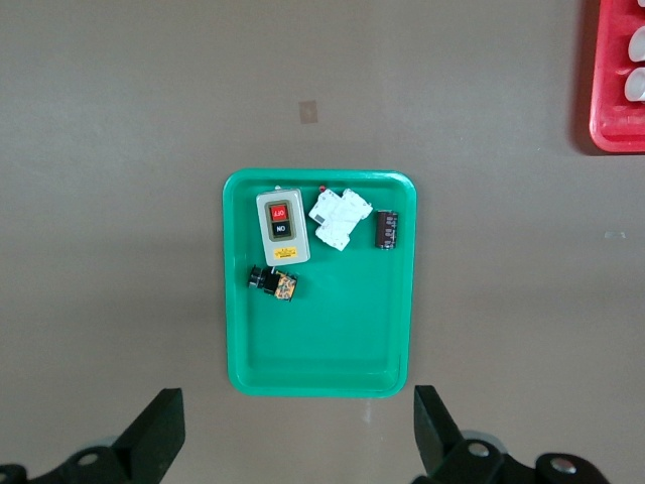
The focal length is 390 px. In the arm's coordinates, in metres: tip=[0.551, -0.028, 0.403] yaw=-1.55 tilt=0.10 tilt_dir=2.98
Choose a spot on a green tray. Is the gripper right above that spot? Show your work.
Green tray: at (337, 342)
Where the gripper would land: (323, 240)
Offset right in the image ≈ 0.017 m
Offset up in the image ≈ -0.162 m
Image right, in the arm's axes = (cos(yaw), sin(yaw)) = (cos(-1.55), sin(-1.55)) = (0.021, -1.000)
Image up, in the arm's axes = (-sin(yaw), cos(yaw)) = (1.000, 0.021)
Move = offset right × image right + offset up × image up = 0.017 × (0.021, -1.000) + (-0.162) × (1.000, 0.021) = (-0.162, -0.020) m
New position = tip + move = (0.551, -0.028) + (-0.162, -0.020) = (0.389, -0.048) m
Length of the move = √((-0.162)² + (-0.020)²) = 0.163 m
Lined up (within 0.02 m)? 0.163 ≥ 0.02, so no
